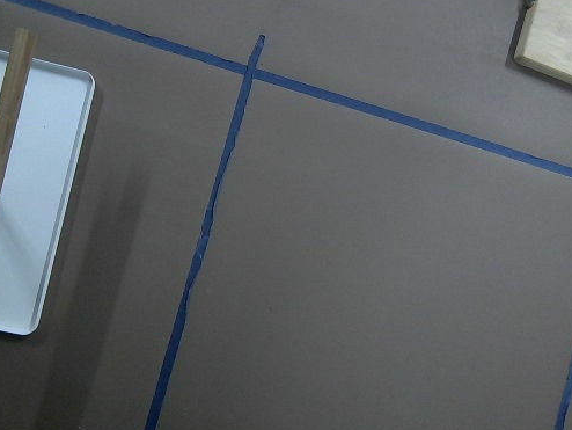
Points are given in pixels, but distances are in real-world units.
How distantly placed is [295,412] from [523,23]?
44.9 centimetres

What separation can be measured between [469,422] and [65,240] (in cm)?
42.7

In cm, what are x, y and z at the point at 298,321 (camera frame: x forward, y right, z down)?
(51.7, 1.2, 10.2)

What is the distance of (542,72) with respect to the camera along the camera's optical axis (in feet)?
1.809

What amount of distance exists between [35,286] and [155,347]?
12.0 cm

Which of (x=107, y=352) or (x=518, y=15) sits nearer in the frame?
(x=107, y=352)

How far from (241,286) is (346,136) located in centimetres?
17.8

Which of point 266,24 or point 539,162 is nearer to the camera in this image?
point 266,24

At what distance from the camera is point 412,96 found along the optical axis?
53.6 centimetres

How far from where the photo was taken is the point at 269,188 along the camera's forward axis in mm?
515

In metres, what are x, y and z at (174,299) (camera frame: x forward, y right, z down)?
(0.501, -0.104, 0.078)

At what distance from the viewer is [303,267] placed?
1.702 feet

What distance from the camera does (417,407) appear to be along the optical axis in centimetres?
53.2

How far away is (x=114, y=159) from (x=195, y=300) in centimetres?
15.1

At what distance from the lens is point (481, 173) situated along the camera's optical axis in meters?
0.545

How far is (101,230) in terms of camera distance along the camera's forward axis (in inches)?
19.39

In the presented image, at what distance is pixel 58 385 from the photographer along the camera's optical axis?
0.485 metres

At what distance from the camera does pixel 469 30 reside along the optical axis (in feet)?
1.790

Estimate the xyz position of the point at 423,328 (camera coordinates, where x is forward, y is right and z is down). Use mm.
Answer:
(535, 135, 112)

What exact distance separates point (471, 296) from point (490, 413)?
118mm

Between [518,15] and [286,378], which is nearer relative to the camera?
[286,378]
